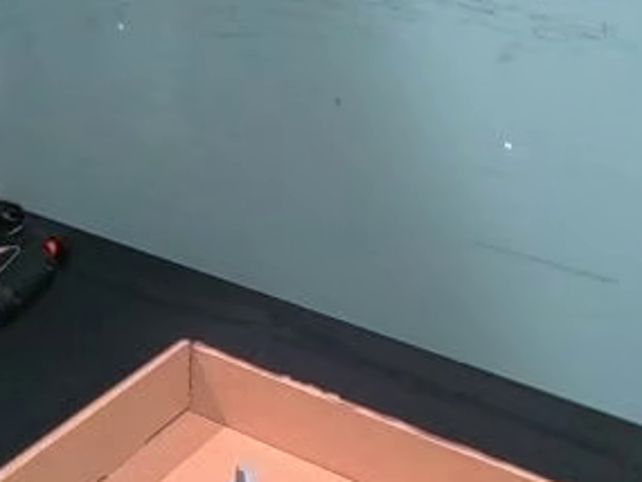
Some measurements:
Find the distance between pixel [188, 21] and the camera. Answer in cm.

~84.6 centimetres.

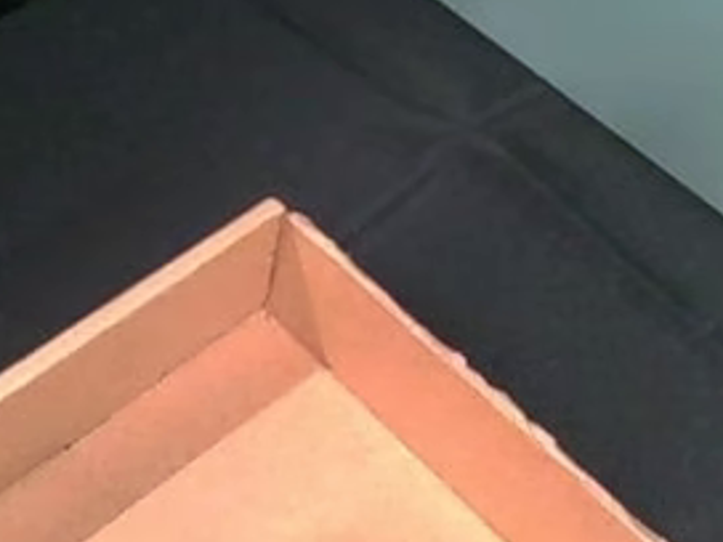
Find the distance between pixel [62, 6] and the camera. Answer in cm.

~32.6 centimetres.

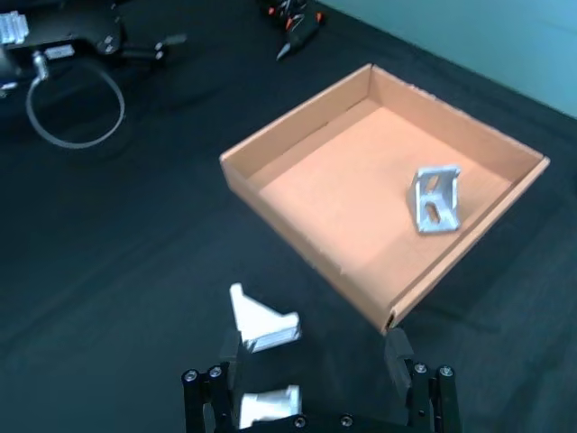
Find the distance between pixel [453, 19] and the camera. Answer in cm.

~68.5 centimetres.

